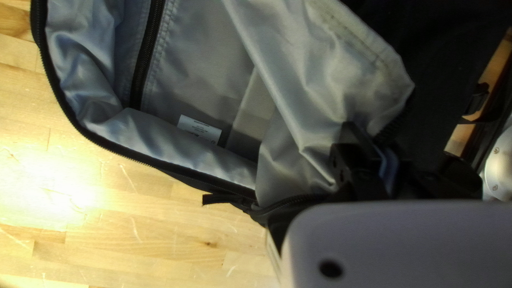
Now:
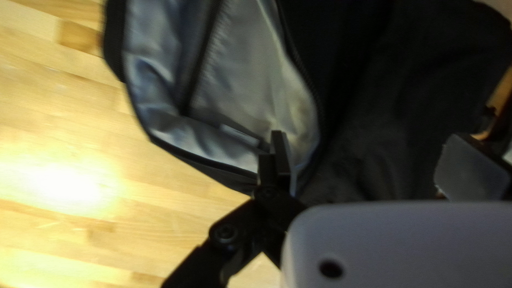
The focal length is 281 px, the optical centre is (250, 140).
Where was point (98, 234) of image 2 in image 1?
[46, 246]
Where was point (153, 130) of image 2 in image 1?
[83, 121]
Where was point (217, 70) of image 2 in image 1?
[169, 51]
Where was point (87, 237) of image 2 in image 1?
[34, 250]
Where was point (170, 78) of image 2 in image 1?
[105, 60]
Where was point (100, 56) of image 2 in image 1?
[32, 41]
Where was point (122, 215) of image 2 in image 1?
[73, 223]
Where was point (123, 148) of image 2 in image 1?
[68, 147]
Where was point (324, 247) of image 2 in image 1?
on the gripper
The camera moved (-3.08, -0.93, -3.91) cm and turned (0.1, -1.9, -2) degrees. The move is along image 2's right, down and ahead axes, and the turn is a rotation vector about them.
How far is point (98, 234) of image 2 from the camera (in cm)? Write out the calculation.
Match in image 1: (46, 246)
Lens distortion: small
Without the rotation = (46, 246) rotated by (-0.1, 1.9, 2) degrees = (56, 237)
Shift in x = 56 − 98 = -42 px
Pixels from centre = 56 − 250 = -194 px
Depth = (focal length × move right − pixels from centre × move ahead) ÷ shift = (281 × (-3.08) − (-194) × (-3.91)) ÷ (-42) = (-865.48 − 758.54) ÷ (-42) = -1624.02 ÷ (-42) = 38.7 cm
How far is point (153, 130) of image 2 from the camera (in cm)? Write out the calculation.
Match in image 1: (83, 121)
Lens distortion: small
Without the rotation = (83, 121) rotated by (-0.1, 1.9, 2) degrees = (96, 116)
Shift in x = 96 − 153 = -57 px
Pixels from centre = 96 − 250 = -154 px
Depth = (focal length × move right − pixels from centre × move ahead) ÷ shift = (281 × (-3.08) − (-154) × (-3.91)) ÷ (-57) = (-865.48 − 602.14) ÷ (-57) = -1467.62 ÷ (-57) = 25.7 cm
